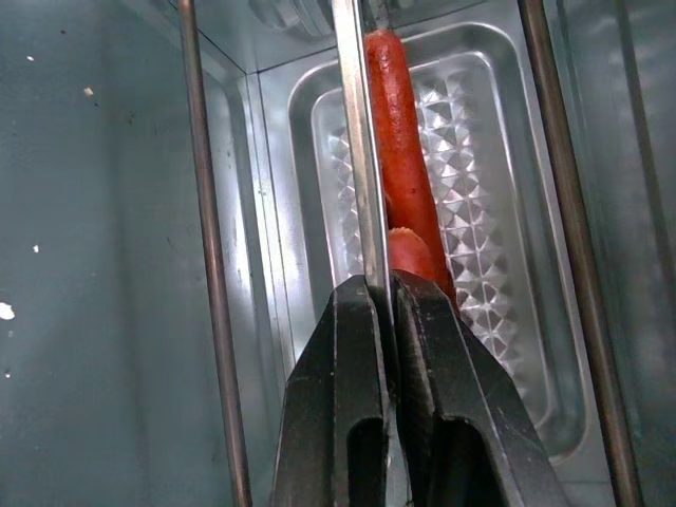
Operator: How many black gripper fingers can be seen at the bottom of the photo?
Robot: There are two black gripper fingers.
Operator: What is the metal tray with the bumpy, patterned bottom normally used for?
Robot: Holding food
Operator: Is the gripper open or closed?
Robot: Closed, or nearly so
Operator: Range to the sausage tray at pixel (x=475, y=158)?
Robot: 22 centimetres
